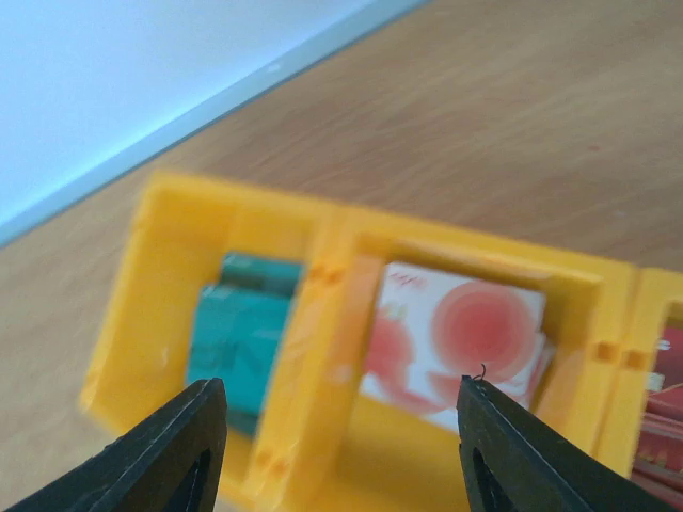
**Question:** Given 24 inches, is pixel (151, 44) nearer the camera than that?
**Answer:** Yes

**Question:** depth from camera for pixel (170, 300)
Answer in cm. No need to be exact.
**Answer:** ~26 centimeters

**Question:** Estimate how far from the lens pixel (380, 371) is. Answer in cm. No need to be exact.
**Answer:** ~24 centimeters

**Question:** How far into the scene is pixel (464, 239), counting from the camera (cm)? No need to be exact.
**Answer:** ~17 centimeters

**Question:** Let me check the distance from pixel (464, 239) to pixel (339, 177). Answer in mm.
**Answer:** ~128 millimeters

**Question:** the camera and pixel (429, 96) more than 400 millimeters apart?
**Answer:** No

